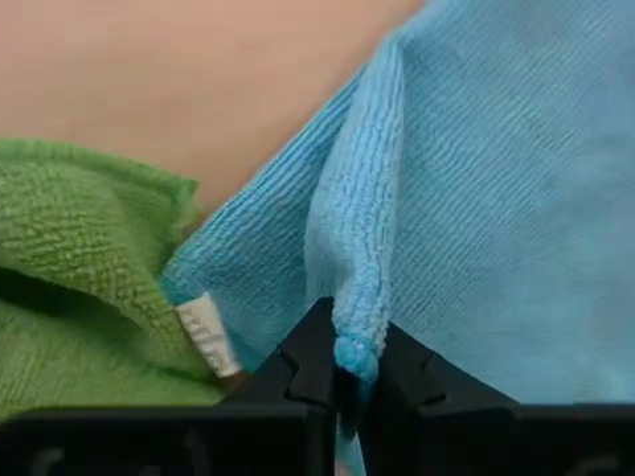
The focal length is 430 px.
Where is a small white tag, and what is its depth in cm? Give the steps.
Position in the image: (199, 311)
Endpoints: (192, 300), (229, 376)
Size in pixels = √((229 − 192)² + (376 − 300)²) = 85 px
Real size ≈ 2.3 cm
Depth = focal length × real size / size in pixels = 430 × 2.3 / 85 = 11.6 cm
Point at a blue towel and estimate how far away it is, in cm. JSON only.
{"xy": [487, 200], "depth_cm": 13.4}
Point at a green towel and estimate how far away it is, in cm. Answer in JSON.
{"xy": [28, 226], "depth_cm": 8.9}
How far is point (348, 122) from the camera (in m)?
0.112
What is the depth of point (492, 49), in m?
0.131
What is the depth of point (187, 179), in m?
0.114
